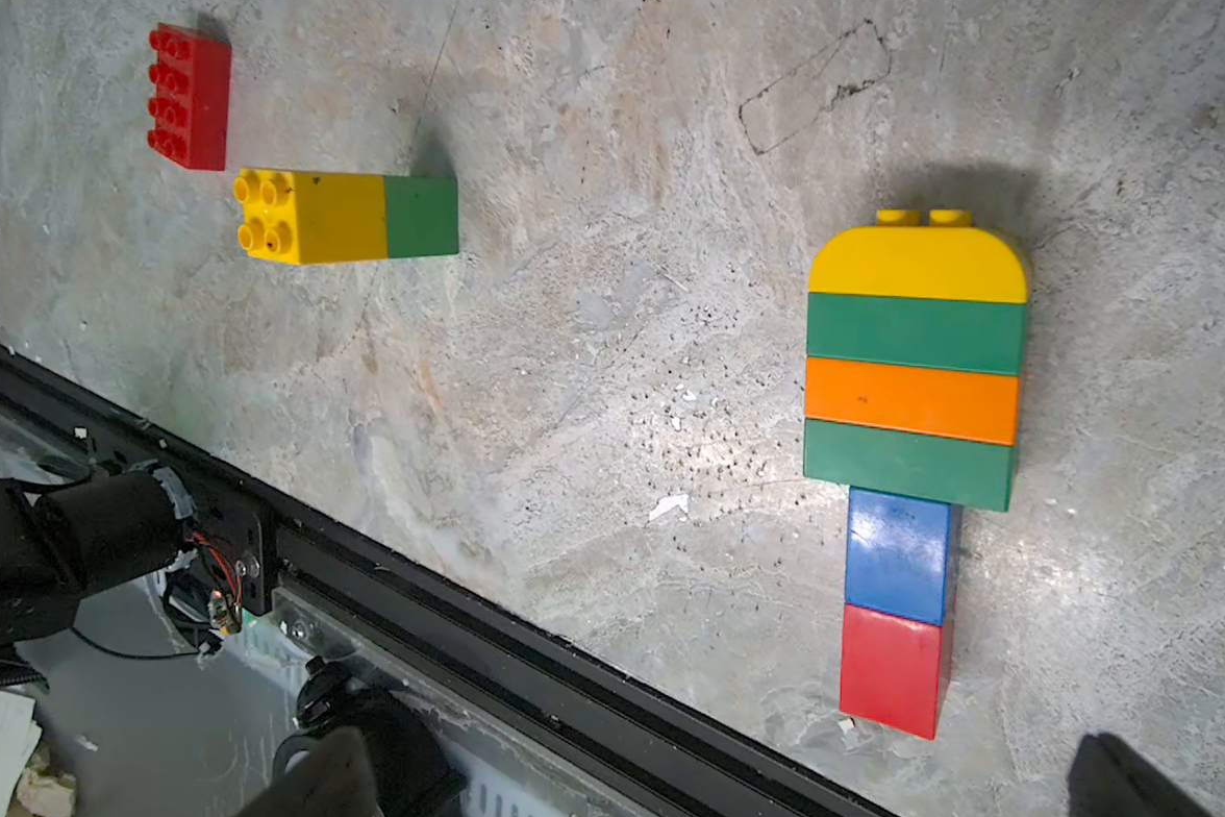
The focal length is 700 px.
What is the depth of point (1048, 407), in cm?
22.5
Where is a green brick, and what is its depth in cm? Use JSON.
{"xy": [946, 470], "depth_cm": 21.2}
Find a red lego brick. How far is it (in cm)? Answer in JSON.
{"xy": [189, 75], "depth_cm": 36.6}
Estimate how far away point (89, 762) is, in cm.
62.8
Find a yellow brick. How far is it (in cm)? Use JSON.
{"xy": [314, 218], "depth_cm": 26.5}
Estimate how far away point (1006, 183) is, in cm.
22.0
